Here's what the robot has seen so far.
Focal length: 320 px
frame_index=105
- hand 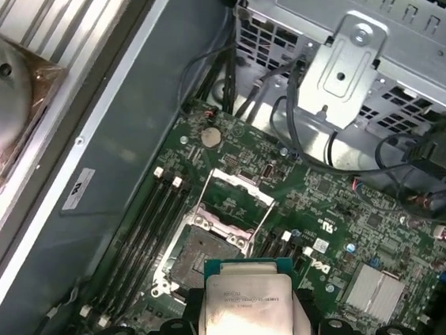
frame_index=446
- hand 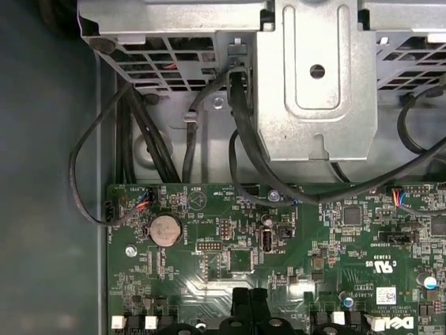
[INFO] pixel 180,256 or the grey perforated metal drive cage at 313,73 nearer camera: The grey perforated metal drive cage at 313,73.
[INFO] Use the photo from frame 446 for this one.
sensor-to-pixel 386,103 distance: 22.1 cm.
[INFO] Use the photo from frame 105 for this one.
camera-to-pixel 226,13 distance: 31.3 cm.
